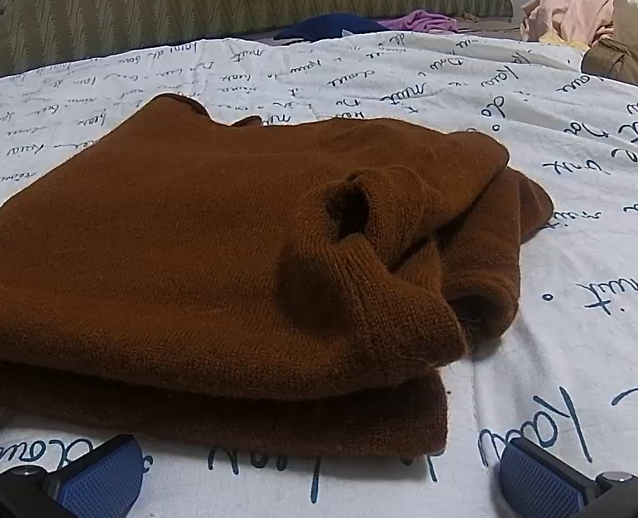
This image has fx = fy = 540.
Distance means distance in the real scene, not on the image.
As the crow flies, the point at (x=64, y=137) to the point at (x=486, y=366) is 17 in.
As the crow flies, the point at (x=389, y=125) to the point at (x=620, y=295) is 6 in.
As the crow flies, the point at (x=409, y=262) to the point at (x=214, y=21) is 58 in.
